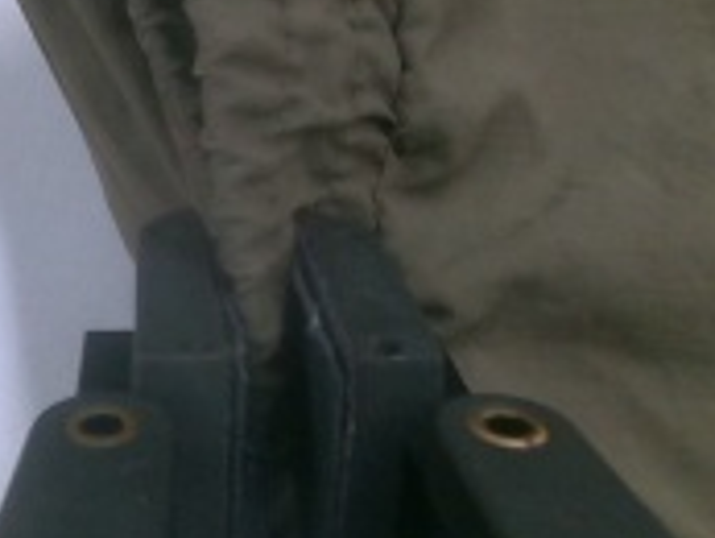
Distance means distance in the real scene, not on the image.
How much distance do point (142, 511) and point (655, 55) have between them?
0.15 m

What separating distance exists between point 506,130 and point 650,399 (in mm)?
47

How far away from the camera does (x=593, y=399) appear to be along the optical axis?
0.462 ft

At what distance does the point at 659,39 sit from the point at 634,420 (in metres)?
0.08

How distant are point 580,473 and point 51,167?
0.369ft

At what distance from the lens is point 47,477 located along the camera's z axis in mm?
62

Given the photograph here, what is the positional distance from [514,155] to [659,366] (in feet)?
0.13

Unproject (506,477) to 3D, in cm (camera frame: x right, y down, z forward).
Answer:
(1.0, 1.5, 6.9)

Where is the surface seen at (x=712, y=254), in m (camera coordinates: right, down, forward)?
(0.054, -0.003, 0.156)

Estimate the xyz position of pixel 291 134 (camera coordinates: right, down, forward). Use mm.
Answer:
(-8, -16, 104)

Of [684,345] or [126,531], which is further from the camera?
[684,345]

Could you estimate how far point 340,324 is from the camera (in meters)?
0.08

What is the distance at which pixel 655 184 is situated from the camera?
6.40 inches

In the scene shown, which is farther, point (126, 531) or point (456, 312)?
point (456, 312)

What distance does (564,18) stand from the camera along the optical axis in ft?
0.57

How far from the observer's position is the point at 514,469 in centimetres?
7.0

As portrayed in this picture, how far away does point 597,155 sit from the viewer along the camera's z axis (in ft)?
0.54

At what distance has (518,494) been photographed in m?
0.07

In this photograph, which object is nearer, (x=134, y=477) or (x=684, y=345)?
(x=134, y=477)

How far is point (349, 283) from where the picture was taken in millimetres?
90
